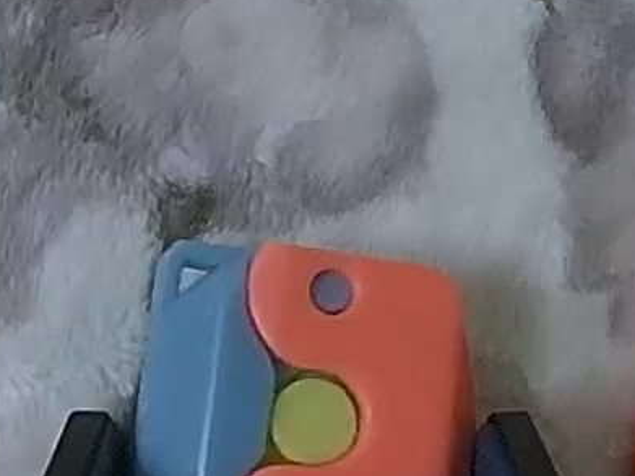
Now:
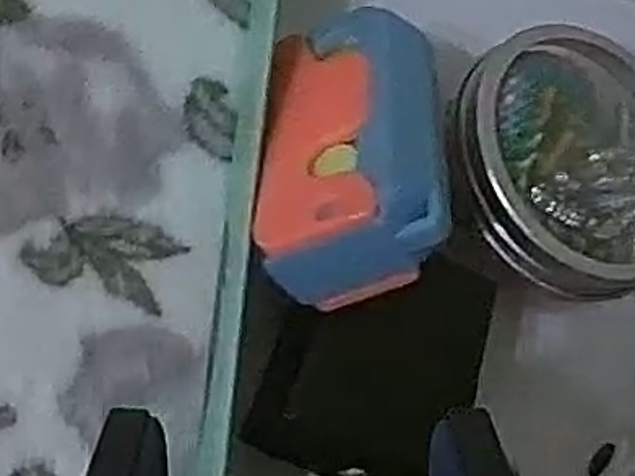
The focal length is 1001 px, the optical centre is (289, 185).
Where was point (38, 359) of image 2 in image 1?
out of view
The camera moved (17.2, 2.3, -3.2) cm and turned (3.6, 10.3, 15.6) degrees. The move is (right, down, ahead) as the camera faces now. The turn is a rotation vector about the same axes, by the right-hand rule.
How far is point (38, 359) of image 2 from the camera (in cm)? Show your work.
Match in image 1: out of view, so can't triangulate
Estimated depth ≈ 20.9 cm
